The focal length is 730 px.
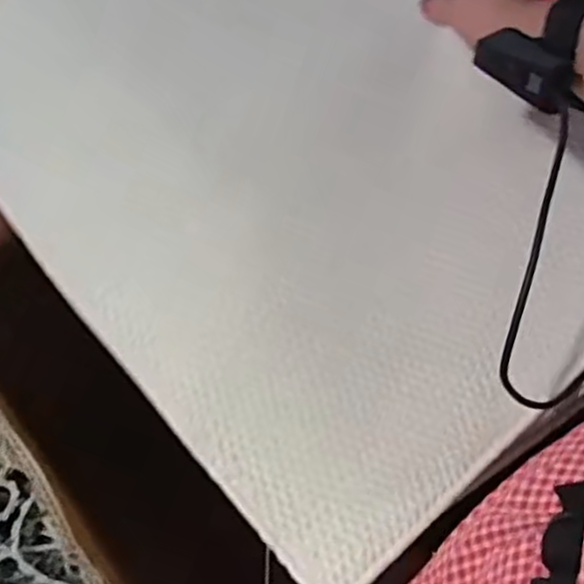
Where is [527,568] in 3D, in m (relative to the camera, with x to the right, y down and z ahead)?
(0.117, 0.137, 0.345)

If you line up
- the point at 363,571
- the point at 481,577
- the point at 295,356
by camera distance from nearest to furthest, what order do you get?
the point at 481,577, the point at 363,571, the point at 295,356

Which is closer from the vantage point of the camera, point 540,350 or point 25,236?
point 540,350

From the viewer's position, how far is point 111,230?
57.1 cm

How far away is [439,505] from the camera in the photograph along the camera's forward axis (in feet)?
1.564

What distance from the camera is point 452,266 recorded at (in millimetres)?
543

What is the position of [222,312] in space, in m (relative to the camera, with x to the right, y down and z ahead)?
(-0.048, 0.016, 0.535)

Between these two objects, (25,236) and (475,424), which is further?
(25,236)

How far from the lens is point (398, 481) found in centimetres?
48.1

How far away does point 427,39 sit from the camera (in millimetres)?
598

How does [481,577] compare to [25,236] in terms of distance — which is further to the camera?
[25,236]

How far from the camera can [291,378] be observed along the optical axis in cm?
51.1

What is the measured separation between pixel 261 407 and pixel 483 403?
15.6 centimetres

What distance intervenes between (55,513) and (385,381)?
0.738ft

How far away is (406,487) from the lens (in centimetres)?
47.9

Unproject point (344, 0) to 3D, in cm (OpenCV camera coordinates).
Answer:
(4.8, -25.1, 62.7)

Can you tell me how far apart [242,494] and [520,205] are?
0.304m

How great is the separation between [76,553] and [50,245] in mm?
243

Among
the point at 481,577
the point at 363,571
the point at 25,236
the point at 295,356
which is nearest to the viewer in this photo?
the point at 481,577

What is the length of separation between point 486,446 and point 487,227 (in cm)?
17.4

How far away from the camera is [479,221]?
0.560 m

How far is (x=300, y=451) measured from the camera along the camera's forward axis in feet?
1.615

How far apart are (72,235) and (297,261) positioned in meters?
0.175
